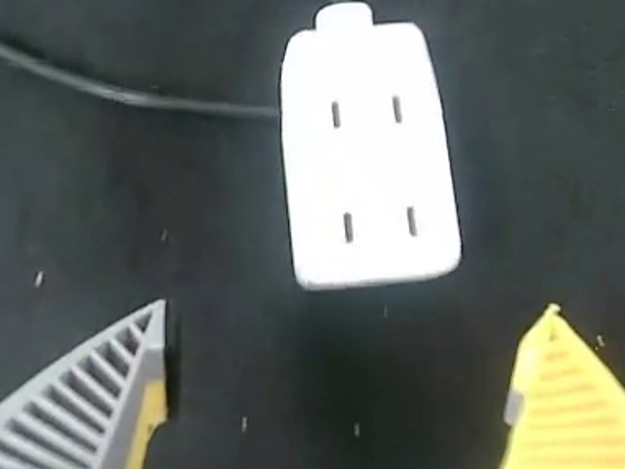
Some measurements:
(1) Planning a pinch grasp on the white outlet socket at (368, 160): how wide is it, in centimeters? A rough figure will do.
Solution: 3
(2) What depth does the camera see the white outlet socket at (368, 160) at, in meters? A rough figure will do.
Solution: 0.14
